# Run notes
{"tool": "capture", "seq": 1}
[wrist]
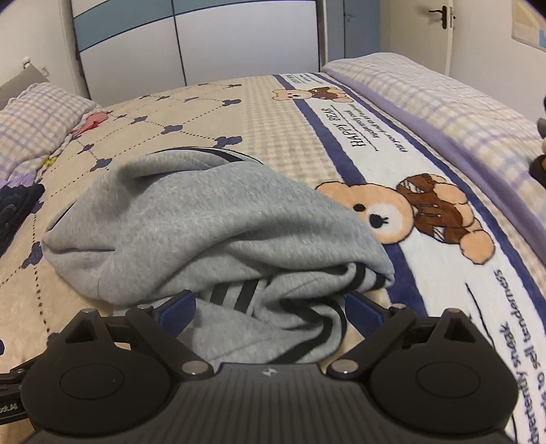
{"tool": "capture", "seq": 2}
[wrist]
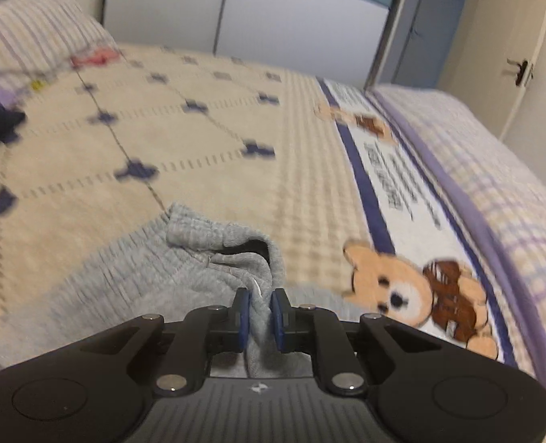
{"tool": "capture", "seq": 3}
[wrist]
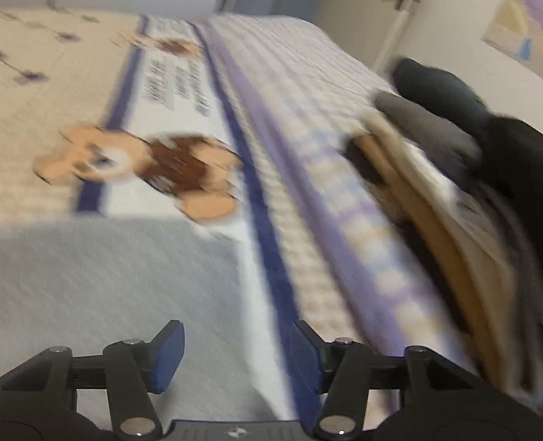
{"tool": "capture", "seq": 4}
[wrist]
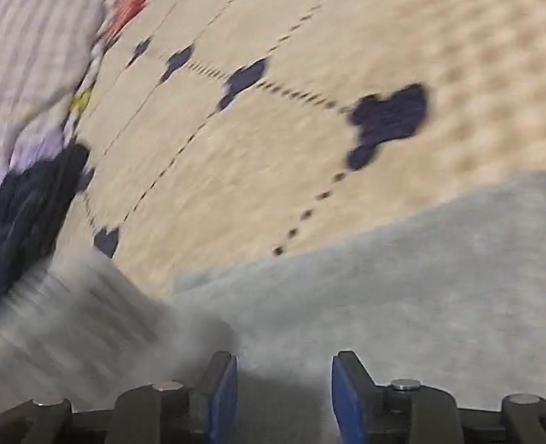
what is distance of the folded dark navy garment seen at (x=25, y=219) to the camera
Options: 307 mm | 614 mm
614 mm
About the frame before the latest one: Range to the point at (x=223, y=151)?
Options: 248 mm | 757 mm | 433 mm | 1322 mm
433 mm
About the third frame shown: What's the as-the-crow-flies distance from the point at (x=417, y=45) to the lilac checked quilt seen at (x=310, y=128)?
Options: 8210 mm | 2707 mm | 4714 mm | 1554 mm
1554 mm
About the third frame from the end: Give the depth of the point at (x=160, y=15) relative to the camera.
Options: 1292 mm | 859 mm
1292 mm
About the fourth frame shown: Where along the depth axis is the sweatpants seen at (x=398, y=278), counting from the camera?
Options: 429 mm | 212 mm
212 mm
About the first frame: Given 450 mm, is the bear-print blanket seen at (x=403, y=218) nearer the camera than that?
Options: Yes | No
Yes
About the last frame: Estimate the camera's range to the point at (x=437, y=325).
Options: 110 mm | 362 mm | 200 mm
200 mm
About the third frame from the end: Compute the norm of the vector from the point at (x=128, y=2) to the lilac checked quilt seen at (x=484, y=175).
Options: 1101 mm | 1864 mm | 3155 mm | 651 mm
1864 mm
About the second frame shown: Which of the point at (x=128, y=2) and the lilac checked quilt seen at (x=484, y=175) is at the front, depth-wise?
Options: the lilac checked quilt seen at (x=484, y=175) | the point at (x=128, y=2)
the lilac checked quilt seen at (x=484, y=175)
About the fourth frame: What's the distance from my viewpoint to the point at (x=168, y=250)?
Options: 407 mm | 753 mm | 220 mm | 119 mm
407 mm
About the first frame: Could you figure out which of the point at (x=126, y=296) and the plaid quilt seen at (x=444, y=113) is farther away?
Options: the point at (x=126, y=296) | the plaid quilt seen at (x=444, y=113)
the plaid quilt seen at (x=444, y=113)
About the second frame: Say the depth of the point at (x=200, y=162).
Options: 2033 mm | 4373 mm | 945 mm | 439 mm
439 mm
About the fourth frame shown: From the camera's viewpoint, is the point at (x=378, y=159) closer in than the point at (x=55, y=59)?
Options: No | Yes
Yes
